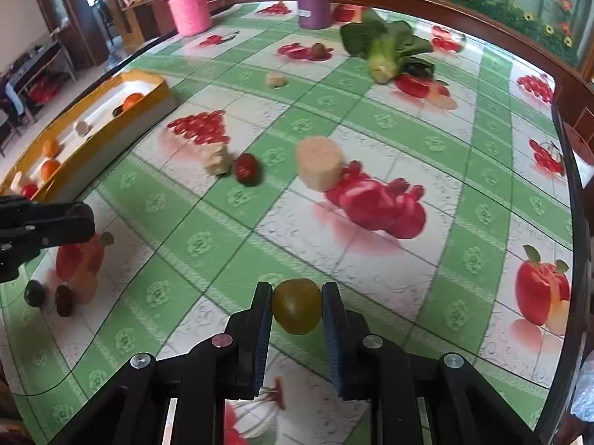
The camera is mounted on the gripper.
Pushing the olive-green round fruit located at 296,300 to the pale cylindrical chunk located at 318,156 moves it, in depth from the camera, farther
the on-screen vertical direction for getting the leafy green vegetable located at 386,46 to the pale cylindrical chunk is down
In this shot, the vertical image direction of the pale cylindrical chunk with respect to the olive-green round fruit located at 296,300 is up.
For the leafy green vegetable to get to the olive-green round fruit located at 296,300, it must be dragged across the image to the left.
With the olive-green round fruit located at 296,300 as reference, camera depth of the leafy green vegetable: farther.
